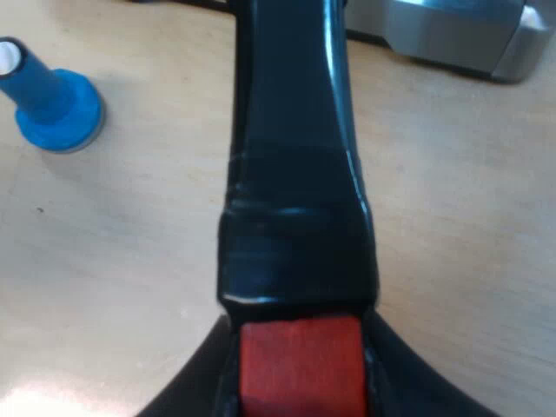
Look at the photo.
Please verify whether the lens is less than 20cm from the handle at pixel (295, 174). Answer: Yes.
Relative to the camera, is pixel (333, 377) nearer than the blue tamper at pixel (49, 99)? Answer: Yes.
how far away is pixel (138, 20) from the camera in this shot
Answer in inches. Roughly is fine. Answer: 14in.
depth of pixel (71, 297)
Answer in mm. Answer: 307mm.
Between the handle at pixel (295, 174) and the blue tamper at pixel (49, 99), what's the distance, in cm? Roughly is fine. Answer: 24cm.
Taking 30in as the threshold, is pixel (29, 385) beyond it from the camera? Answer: No.
